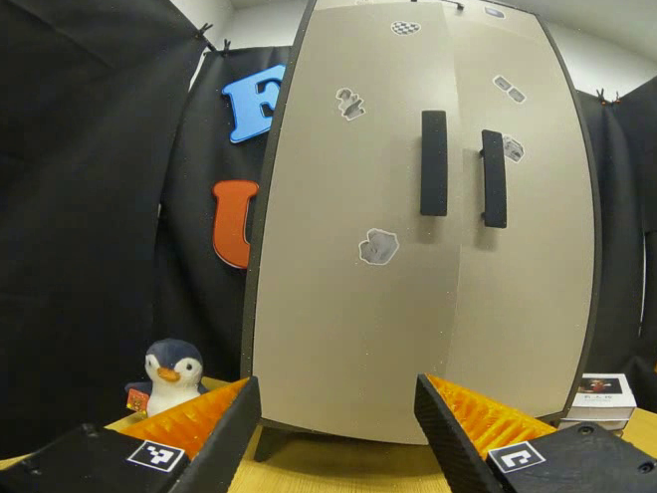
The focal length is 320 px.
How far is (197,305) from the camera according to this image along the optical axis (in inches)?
35.05

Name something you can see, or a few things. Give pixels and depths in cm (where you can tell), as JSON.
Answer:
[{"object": "pale cabinet", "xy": [351, 276]}, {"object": "plush penguin", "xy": [171, 376], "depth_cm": 43.0}]

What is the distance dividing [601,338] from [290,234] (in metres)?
0.958

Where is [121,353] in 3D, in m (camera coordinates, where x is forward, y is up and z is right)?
(0.691, -0.331, -0.566)

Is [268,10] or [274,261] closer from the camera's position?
[274,261]

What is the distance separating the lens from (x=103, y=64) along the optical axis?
0.559m

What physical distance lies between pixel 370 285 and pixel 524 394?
0.277 metres

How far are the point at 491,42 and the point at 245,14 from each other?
6.133ft

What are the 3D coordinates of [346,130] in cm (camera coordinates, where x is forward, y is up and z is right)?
(36.4, 16.0, 2.2)

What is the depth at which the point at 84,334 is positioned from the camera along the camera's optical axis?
0.585 meters

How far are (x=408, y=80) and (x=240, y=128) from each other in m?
0.755

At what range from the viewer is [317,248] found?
1.148 ft

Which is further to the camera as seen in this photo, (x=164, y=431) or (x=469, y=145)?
(x=469, y=145)

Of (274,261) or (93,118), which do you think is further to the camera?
(93,118)

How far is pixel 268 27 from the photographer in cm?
143.9

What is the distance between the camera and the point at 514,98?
1.181 ft

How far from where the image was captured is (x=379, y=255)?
32.9 centimetres

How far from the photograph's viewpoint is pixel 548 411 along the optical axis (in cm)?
31.3
